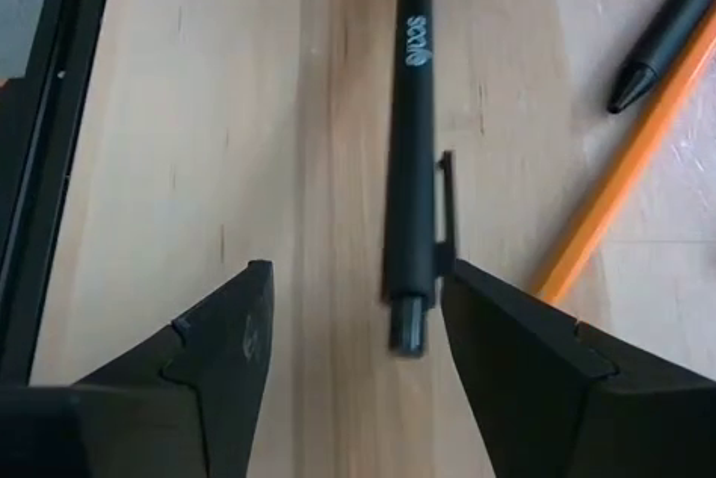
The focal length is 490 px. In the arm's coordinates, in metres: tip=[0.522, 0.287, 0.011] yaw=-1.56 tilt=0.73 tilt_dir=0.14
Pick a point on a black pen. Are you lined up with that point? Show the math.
Black pen: pixel (674, 24)
Where the gripper would land, going straight down: (370, 299)
Error right in the picture ~ 0.086 m
Error up in the picture ~ 0.073 m
Picture right, in the arm's axes = (cos(yaw), sin(yaw)) = (cos(-1.56), sin(-1.56)) = (0.011, -1.000)
Picture up, in the arm's axes = (-sin(yaw), cos(yaw)) = (1.000, 0.011)
Move = error right * picture right + error up * picture up = 0.086 * (0.011, -1.000) + 0.073 * (1.000, 0.011) = (0.074, -0.085) m
Goal = tip + move = (0.522, 0.287) + (0.074, -0.085) = (0.596, 0.202) m
Distance to move = sqrt(0.074**2 + (-0.085)**2) = 0.113 m
Lined up (within 0.02 m)? 0.113 >= 0.02, so no
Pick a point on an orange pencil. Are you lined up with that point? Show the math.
Orange pencil: pixel (556, 276)
Where the gripper would land, going straight down: (370, 299)
Error right in the picture ~ 0.044 m
Error up in the picture ~ 0.005 m
Picture right, in the arm's axes = (cos(yaw), sin(yaw)) = (cos(-1.56), sin(-1.56)) = (0.011, -1.000)
Picture up, in the arm's axes = (-sin(yaw), cos(yaw)) = (1.000, 0.011)
Move = error right * picture right + error up * picture up = 0.044 * (0.011, -1.000) + 0.005 * (1.000, 0.011) = (0.005, -0.044) m
Goal = tip + move = (0.522, 0.287) + (0.005, -0.044) = (0.527, 0.243) m
Distance to move = sqrt(0.005**2 + (-0.044)**2) = 0.044 m
Lined up (within 0.02 m)? 0.044 >= 0.02, so no
